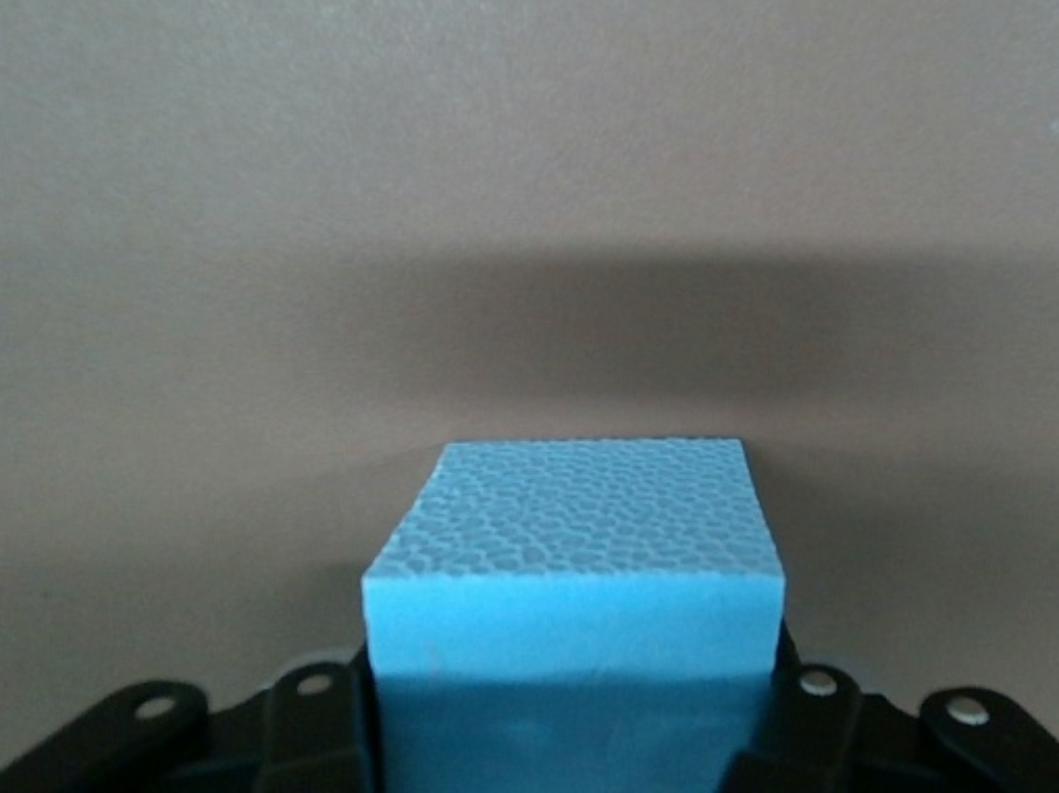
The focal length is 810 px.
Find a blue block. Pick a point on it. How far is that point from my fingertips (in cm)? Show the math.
Where the fingertips would meet: pixel (592, 607), depth ≈ 16.4 cm
Blue block: pixel (575, 600), depth ≈ 10.9 cm
Ahead = object depth - fingertip depth = 10.9 - 16.4 = -5.5 cm
Right of the fingertips ≈ 0.1 cm
Down from the fingertips ≈ -2.2 cm
Total distance = sqrt(ahead^2 + right^2 + down^2) = sqrt((-5.5)^2 + 0.1^2 + (-2.2)^2) = 5.9 cm
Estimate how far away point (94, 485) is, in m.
0.15
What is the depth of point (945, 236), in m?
0.15
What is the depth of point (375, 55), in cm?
13.6
